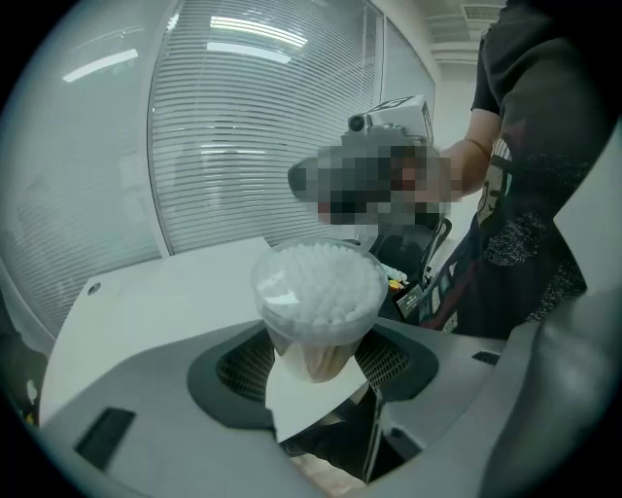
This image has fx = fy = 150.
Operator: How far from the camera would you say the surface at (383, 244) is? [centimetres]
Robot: 106.2 centimetres
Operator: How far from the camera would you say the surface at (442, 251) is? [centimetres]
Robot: 89.1 centimetres
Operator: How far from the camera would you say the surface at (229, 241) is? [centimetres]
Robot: 56.5 centimetres
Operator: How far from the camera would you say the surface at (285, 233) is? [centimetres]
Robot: 70.6 centimetres
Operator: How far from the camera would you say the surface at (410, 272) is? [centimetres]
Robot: 89.8 centimetres
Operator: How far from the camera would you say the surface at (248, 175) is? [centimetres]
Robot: 49.6 centimetres
